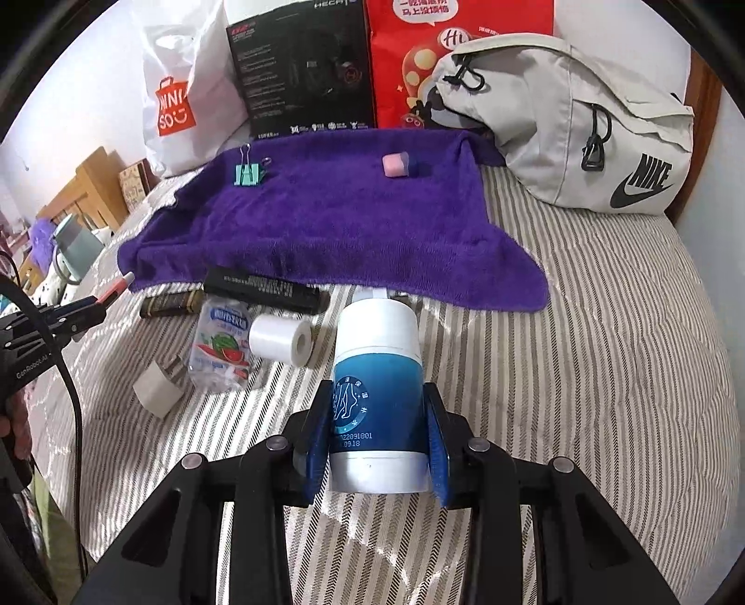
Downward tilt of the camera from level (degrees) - 54°
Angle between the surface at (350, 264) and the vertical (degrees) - 5°
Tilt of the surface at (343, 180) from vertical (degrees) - 89°
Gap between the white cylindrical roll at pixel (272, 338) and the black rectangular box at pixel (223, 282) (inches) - 0.6 in
